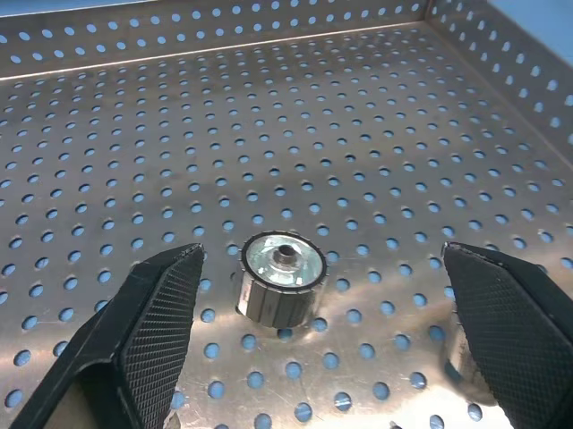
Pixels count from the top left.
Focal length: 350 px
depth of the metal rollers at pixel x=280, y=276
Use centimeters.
17.7 cm.
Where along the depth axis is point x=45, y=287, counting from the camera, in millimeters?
202 mm.
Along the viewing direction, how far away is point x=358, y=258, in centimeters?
21.8 cm.
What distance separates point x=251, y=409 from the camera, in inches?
6.6 in.
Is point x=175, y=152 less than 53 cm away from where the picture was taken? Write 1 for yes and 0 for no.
1
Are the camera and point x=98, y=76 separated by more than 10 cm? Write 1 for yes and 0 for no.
1
